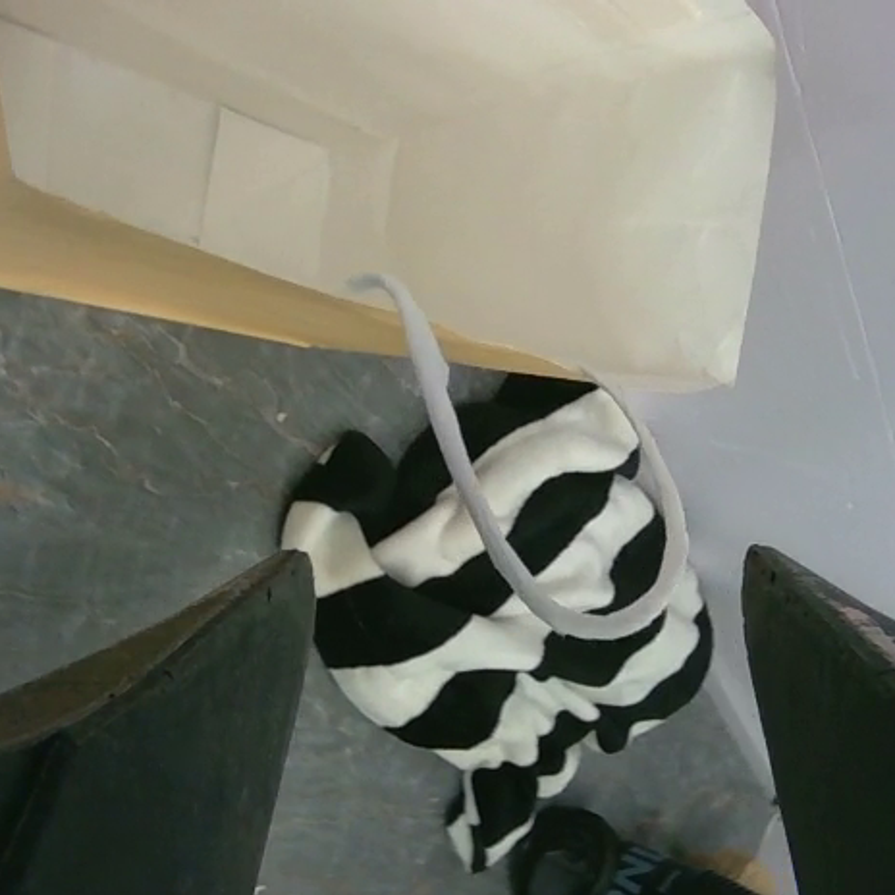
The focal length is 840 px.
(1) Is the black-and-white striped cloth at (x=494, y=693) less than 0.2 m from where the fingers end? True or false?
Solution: False.
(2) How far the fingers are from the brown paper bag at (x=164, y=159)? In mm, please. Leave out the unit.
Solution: 348
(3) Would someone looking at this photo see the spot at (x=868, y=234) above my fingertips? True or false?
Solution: True.
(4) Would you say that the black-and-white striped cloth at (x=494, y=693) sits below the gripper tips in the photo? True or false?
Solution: True.
